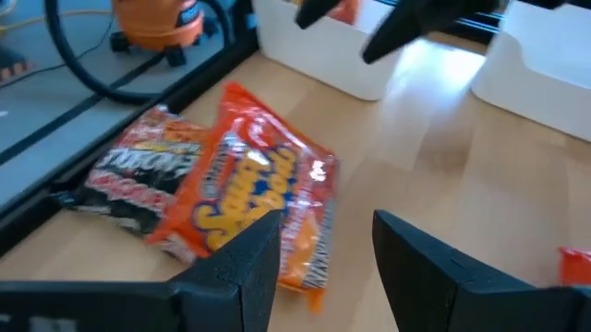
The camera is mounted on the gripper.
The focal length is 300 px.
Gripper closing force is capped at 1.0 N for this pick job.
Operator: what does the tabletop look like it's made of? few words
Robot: Light wood or wood laminate
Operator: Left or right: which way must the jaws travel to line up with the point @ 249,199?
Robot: Pretty sure it's left.
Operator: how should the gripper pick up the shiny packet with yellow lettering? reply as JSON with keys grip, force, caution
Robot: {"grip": "pinch across the packet body", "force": "gentle", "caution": "it overlaps another packet, so avoid grabbing both"}
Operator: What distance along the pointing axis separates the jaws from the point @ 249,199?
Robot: Estimated 7.0cm.
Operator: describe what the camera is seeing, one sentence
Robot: A black two-finger gripper is over a wooden surface with an orange-red packet overlapping a darker one, white bins behind them, and some orange equipment and a black cable in the background.
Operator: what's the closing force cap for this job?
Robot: The closing force is capped at 1.0 N.
